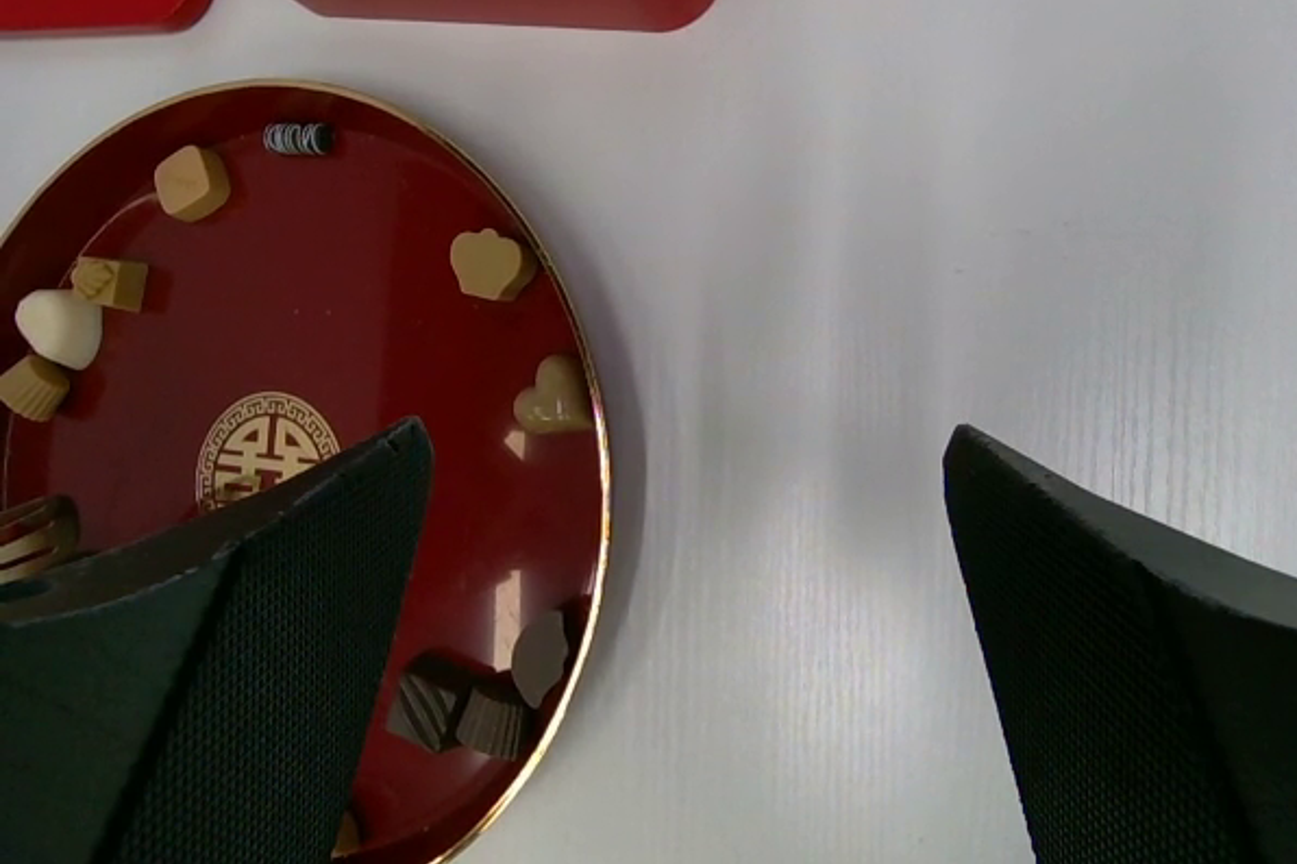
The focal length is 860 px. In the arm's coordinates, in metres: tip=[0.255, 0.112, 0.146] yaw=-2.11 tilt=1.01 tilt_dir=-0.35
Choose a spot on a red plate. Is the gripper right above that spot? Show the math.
Red plate: pixel (316, 294)
Spot straight below the gripper: (811, 442)
Error right in the image ≈ -0.190 m
Error up in the image ≈ 0.055 m
Image right, in the arm's axes = (cos(yaw), sin(yaw)) = (cos(-2.11), sin(-2.11)) = (-0.513, -0.858)
Image up, in the arm's axes = (-sin(yaw), cos(yaw)) = (0.858, -0.513)
Move = error right × image right + error up × image up = -0.190 × (-0.513, -0.858) + 0.055 × (0.858, -0.513) = (0.145, 0.135) m
New position = tip + move = (0.255, 0.112) + (0.145, 0.135) = (0.400, 0.247) m
Distance to move = √(0.145² + 0.135²) = 0.198 m
Lined up (within 0.02 m)? 0.198 ≥ 0.02, so no
